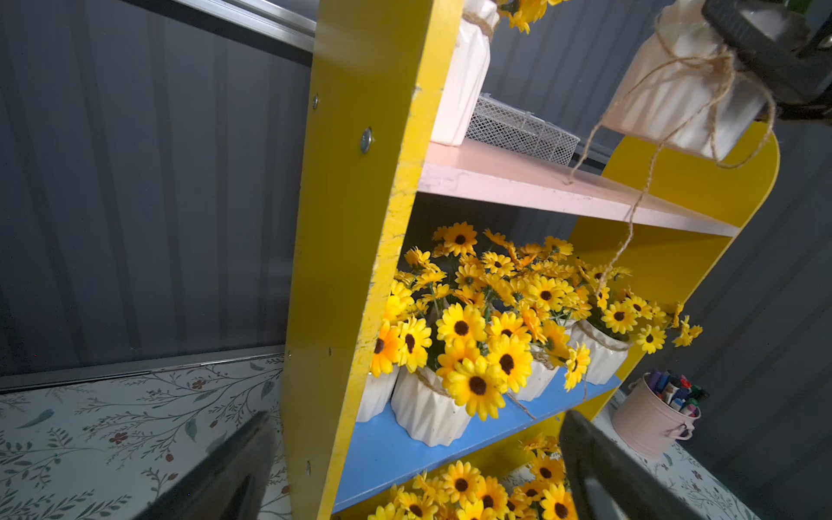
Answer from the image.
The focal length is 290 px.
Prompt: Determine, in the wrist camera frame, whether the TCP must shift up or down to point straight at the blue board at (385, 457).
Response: down

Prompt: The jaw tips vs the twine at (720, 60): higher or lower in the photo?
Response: lower

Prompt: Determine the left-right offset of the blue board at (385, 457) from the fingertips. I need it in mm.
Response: 29 to the left

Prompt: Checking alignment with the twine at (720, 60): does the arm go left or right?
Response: right

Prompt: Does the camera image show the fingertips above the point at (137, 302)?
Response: no

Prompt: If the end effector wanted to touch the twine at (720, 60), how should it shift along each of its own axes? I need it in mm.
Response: 183 to the right, 109 up and 144 forward

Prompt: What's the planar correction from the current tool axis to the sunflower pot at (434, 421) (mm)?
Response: 18 to the right and 173 down

